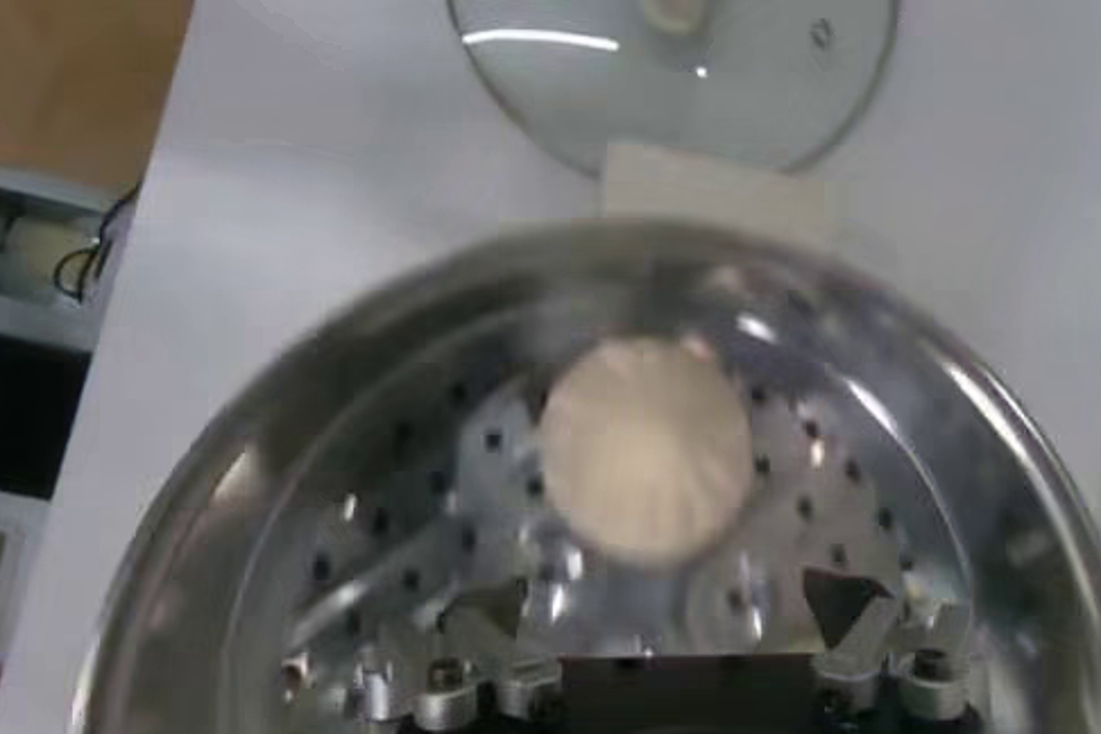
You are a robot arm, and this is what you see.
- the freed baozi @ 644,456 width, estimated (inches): 2.8
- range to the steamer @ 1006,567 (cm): 24.5
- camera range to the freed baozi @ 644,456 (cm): 23.6
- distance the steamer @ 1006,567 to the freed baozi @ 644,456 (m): 0.126
